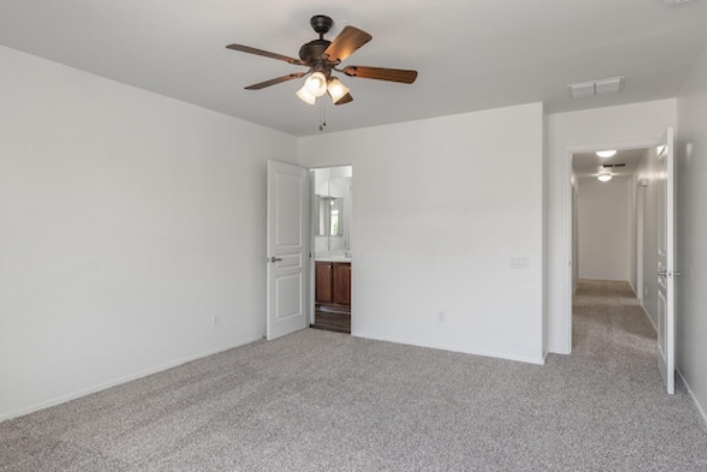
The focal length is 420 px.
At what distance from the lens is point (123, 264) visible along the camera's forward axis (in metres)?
3.51

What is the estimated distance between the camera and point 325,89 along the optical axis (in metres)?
2.39

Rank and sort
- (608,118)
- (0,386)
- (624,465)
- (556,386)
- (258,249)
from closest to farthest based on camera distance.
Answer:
(624,465)
(0,386)
(556,386)
(608,118)
(258,249)

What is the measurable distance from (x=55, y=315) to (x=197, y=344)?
1360 mm

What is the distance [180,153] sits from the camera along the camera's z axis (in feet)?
13.0

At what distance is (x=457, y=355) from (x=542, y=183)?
1899mm

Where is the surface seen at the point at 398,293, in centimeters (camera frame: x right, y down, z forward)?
(51, 65, 481)

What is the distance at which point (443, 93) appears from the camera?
3703 millimetres

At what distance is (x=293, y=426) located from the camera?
2761mm

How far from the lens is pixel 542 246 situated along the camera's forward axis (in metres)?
4.03

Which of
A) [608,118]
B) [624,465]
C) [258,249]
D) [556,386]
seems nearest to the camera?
[624,465]

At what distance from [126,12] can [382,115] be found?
2.62 metres

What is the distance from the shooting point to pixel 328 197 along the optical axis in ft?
25.2

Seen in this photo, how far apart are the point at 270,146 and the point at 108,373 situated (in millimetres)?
2886

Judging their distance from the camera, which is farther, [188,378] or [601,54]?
[188,378]

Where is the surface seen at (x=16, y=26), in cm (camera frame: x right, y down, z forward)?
(-201, -126, 247)

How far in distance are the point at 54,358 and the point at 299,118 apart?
119 inches

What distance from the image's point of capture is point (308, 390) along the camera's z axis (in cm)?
336

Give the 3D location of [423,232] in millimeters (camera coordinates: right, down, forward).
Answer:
(772, -44, 4640)

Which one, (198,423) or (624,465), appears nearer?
(624,465)

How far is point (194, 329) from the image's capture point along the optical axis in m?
4.14

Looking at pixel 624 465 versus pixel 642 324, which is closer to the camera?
pixel 624 465

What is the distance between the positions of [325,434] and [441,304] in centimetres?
225
